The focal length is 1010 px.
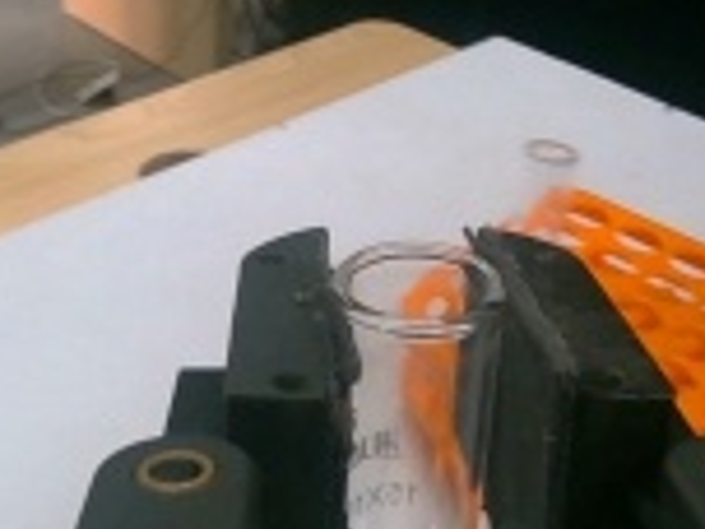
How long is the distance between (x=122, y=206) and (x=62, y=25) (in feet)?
6.567

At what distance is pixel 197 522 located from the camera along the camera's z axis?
67mm

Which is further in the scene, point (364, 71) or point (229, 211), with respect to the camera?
point (364, 71)

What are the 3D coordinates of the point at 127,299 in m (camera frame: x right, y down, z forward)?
(-0.093, 0.014, 0.409)

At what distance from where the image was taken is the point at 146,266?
42.8cm

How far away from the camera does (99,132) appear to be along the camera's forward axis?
56.3cm

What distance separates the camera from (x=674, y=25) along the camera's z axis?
49.10 inches

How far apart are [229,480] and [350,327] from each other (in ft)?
0.080

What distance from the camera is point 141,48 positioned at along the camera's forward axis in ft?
7.166

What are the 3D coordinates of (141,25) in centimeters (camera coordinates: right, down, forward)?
(-45.3, -50.9, 214.8)

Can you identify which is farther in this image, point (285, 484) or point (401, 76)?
point (401, 76)

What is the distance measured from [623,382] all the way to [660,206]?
441mm

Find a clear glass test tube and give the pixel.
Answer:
(401, 512)

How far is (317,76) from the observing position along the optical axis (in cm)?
64.4

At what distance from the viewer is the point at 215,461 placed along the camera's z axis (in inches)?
2.88

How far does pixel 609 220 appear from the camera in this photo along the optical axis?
1.308ft

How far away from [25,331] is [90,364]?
0.033 m

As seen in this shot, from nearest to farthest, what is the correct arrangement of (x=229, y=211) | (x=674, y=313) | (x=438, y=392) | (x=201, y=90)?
(x=438, y=392), (x=674, y=313), (x=229, y=211), (x=201, y=90)
